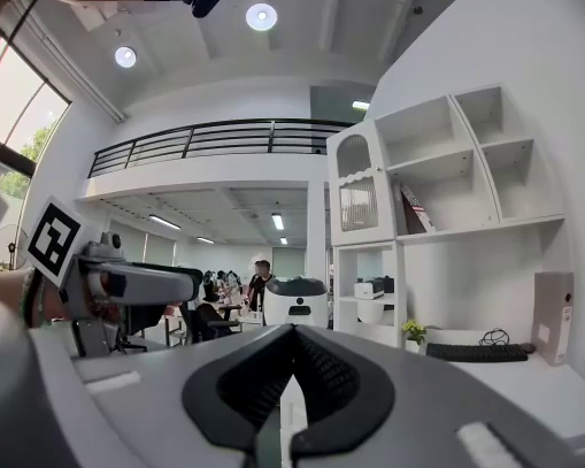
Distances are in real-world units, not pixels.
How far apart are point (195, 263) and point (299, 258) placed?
374.2cm

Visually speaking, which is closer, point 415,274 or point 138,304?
point 138,304

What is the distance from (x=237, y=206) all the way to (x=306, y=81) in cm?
307.2

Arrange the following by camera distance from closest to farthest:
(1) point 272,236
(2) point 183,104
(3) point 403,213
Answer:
(3) point 403,213, (2) point 183,104, (1) point 272,236

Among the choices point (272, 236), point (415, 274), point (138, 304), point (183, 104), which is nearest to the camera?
point (138, 304)

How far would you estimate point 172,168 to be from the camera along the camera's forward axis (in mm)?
2465

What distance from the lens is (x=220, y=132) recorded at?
279.9 cm

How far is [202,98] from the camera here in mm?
3057

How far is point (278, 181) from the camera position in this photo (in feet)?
7.83

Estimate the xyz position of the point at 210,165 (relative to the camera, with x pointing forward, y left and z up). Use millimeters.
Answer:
(2426, 1240, 1058)

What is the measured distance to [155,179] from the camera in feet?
8.04

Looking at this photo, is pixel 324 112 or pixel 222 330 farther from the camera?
pixel 324 112

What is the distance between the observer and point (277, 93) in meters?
3.07

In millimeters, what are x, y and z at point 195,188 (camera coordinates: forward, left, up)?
(2610, 1583, 764)

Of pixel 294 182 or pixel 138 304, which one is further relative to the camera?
pixel 294 182

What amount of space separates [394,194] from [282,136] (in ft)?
8.42

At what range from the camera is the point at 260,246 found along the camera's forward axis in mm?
5838

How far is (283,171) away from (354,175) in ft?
5.67

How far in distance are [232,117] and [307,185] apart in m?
2.12

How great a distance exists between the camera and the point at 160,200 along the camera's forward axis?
3478mm

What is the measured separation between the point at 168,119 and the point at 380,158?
444.3cm

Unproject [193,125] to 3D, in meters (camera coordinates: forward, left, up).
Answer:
(2.826, 1.913, 2.111)

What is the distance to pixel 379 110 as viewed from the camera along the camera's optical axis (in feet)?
6.59
